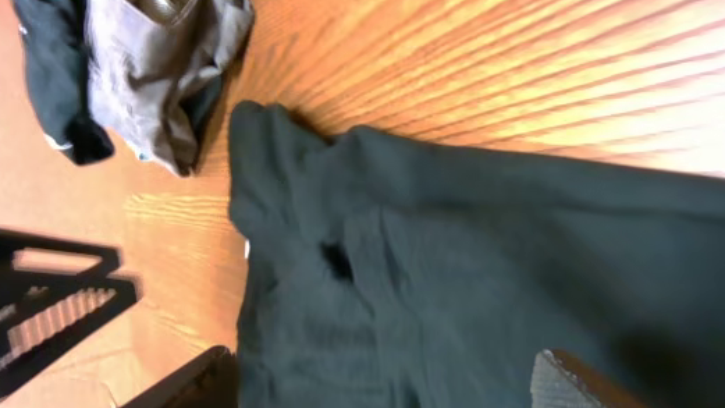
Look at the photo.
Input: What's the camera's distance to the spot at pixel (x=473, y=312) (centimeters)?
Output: 19.3 centimeters
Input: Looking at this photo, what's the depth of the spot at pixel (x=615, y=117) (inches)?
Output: 6.4 inches
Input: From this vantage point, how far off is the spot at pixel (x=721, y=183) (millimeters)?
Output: 137 millimeters
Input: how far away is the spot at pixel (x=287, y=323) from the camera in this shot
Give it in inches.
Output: 12.4 inches
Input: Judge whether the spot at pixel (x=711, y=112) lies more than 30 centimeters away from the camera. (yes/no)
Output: no
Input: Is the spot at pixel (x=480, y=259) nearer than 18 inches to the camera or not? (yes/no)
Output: yes
